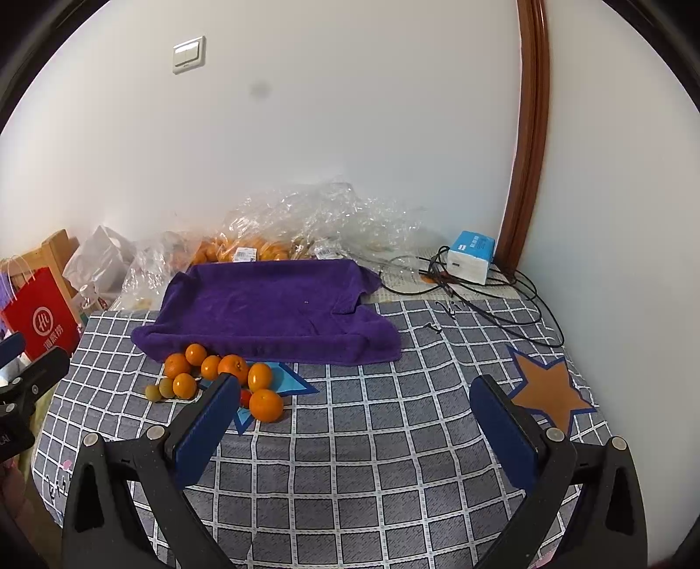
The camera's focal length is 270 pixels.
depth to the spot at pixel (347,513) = 19.5 cm
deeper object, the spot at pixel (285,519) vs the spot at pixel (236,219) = the spot at pixel (236,219)
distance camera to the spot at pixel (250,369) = 30.9 cm
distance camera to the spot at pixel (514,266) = 63.0 cm
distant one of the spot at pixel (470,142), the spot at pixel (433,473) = the spot at pixel (470,142)
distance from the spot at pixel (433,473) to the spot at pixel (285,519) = 15.5 cm
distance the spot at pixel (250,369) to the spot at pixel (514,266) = 66.6 cm
